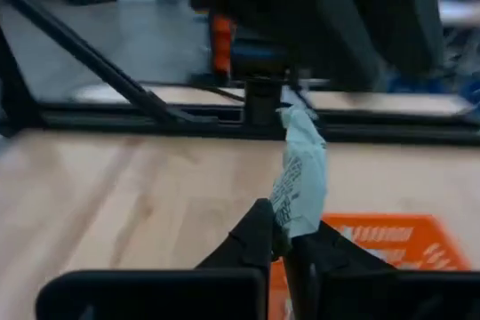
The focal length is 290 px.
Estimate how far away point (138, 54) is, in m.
2.847
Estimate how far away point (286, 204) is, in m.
0.088
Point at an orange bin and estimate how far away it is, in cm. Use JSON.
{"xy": [405, 238], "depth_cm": 24.2}
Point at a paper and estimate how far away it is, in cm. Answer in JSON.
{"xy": [300, 186], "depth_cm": 8.4}
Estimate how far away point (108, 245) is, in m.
0.266
